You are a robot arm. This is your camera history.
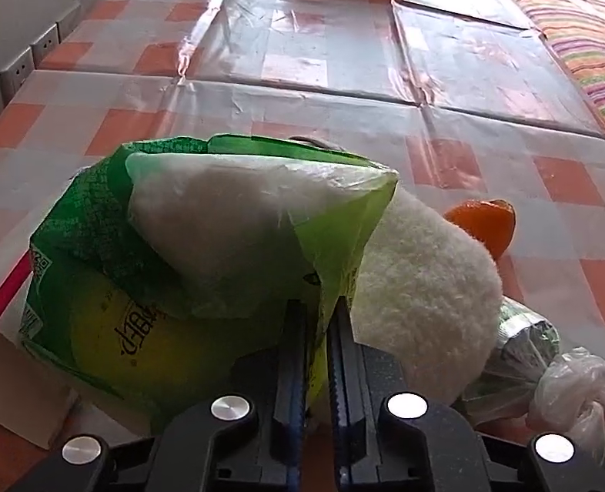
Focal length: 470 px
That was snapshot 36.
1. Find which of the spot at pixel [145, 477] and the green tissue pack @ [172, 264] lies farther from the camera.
My answer is the green tissue pack @ [172, 264].
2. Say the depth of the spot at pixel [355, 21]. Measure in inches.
Roughly 19.0 inches.
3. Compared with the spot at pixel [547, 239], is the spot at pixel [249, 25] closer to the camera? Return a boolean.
false
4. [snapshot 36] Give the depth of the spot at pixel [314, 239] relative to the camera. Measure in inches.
Depth: 4.5 inches.
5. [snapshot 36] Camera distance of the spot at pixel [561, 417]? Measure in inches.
The spot at pixel [561, 417] sits about 5.9 inches away.
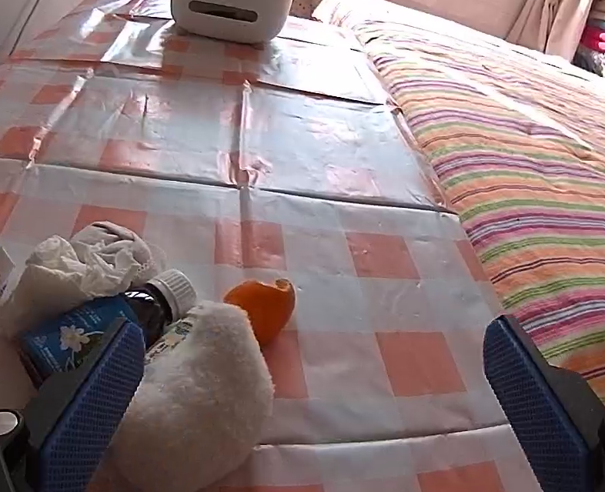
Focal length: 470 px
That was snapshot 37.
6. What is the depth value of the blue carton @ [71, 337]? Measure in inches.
The depth is 8.8 inches.
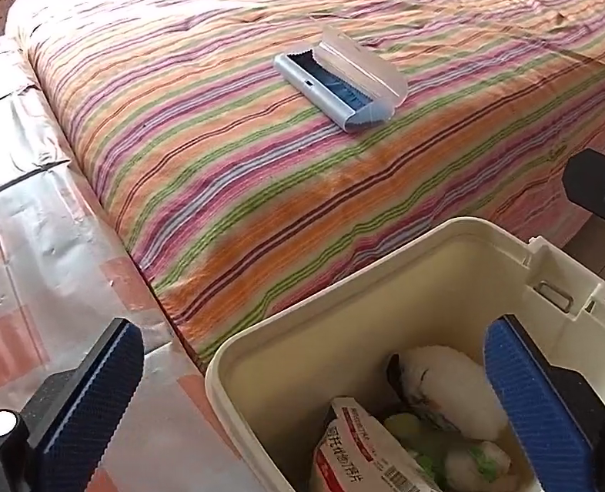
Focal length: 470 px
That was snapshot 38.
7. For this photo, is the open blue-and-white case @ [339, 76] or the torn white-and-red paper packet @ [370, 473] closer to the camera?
The torn white-and-red paper packet, by the look of it.
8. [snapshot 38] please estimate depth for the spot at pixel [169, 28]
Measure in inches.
The depth is 26.2 inches.
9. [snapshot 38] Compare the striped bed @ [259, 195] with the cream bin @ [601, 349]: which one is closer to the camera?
Going with the cream bin.
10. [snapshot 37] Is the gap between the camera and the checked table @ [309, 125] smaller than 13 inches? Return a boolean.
false
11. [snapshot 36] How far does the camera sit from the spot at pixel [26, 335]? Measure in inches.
Looks like 5.1 inches.
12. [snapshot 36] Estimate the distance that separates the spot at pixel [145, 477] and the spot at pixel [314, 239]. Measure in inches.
Estimated: 2.7 inches.
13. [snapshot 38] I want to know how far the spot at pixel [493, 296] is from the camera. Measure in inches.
About 12.6 inches.
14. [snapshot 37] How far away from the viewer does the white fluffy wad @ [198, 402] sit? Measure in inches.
The depth is 7.9 inches.
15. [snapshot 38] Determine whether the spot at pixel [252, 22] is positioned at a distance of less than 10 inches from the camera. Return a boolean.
false
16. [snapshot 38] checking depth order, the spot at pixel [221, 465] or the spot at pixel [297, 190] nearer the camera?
The spot at pixel [221, 465] is the nearer one.
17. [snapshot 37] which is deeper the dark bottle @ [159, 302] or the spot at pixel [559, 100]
Probably the spot at pixel [559, 100].
